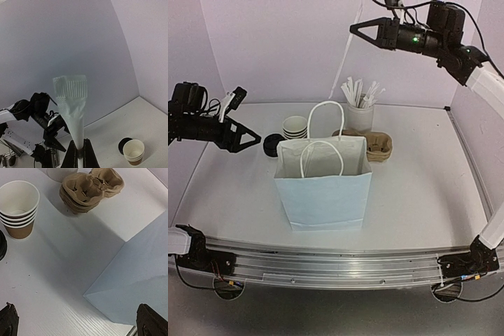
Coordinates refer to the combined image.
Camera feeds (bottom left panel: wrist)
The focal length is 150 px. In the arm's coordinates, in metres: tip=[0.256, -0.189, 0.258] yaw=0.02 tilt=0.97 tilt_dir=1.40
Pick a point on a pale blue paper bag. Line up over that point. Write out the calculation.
Pale blue paper bag: pixel (155, 274)
Going straight down, the gripper lands at: (48, 312)
Offset right in the picture ~ 0.083 m
Offset up in the picture ~ 0.033 m
Picture right, in the arm's axes = (cos(yaw), sin(yaw)) = (cos(0.02), sin(0.02)) = (1.000, 0.020)
Picture up, in the arm's axes = (-sin(yaw), cos(yaw)) = (-0.020, 1.000)
Move = offset right * picture right + offset up * picture up = 0.083 * (1.000, 0.020) + 0.033 * (-0.020, 1.000) = (0.082, 0.035) m
Goal = tip + move = (0.256, -0.189) + (0.082, 0.035) = (0.338, -0.154) m
Distance to move = sqrt(0.082**2 + 0.035**2) = 0.089 m
Lined up to begin with (within 0.02 m)? 0.089 >= 0.02, so no
